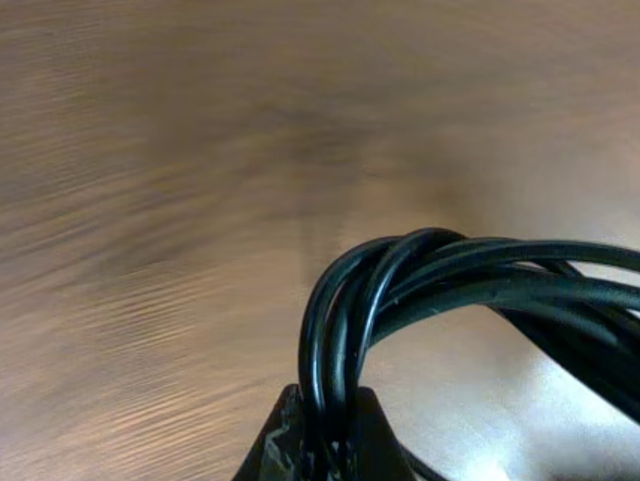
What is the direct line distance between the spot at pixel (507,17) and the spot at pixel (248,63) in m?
Somewhere around 0.135 metres.

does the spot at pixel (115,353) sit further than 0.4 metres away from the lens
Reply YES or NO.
NO

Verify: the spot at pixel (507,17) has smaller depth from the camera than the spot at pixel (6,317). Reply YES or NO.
NO

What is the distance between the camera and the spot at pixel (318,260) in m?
It's about 0.215 metres away.

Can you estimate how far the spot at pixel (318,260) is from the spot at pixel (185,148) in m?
About 0.073 metres apart.

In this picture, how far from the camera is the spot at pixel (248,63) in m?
Close to 0.208 metres.

